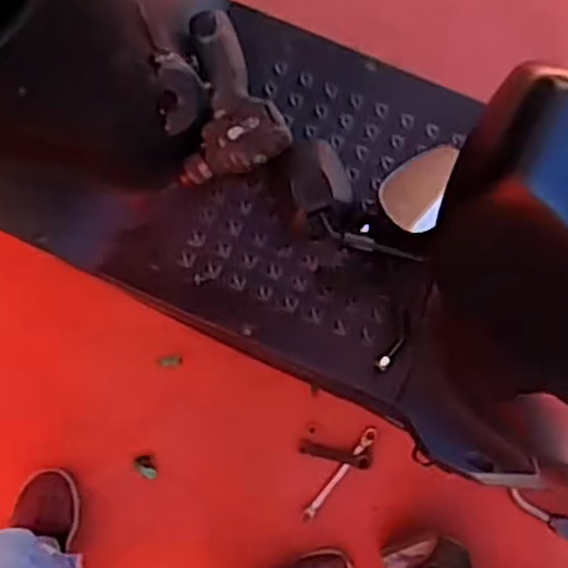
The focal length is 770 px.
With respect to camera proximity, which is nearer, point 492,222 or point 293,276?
point 492,222

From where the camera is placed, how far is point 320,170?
3.204ft

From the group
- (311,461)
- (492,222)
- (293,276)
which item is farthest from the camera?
(311,461)

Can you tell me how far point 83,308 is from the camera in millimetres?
1383

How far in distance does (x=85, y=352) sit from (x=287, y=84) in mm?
604

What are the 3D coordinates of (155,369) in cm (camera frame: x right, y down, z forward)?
(-21.1, 14.9, 135.4)

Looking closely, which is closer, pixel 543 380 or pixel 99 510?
pixel 543 380

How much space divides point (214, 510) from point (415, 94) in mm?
725

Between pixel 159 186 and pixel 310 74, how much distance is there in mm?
243

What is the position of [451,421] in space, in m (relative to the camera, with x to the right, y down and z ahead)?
(0.193, 0.159, 0.867)

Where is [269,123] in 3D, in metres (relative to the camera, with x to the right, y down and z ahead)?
(-0.011, -0.183, 0.960)

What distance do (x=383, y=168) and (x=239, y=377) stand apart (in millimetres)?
496

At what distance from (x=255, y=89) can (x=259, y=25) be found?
3.42 inches

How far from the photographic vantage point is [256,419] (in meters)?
1.307

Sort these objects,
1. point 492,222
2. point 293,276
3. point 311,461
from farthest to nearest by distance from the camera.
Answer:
1. point 311,461
2. point 293,276
3. point 492,222

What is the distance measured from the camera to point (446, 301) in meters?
0.658

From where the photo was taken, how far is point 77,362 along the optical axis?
1.377m

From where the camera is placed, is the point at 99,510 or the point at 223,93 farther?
the point at 99,510

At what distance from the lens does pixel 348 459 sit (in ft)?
4.139

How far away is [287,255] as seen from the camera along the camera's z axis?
38.71 inches

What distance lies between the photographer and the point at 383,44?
140.4 centimetres

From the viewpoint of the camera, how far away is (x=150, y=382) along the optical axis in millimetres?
1351

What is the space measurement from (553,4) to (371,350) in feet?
3.028
